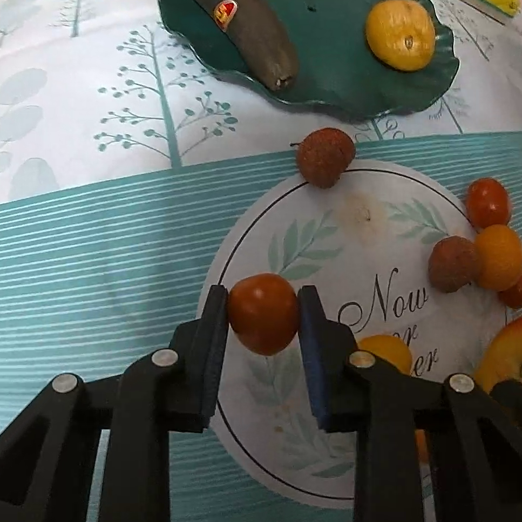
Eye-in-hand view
1. Towing the lychee and the small red tomato at (263, 313) away from the lens together, is the small red tomato at (263, 313) the trailing one?
yes
2. Claim one: the orange at (400, 33) sits left of the dark banana. Claim two: the orange at (400, 33) sits right of the dark banana. Which claim is true, the second claim or the first claim?
the second claim
3. Is the x-value of the dark banana larger than that of the orange at (400, 33) in the image?
no
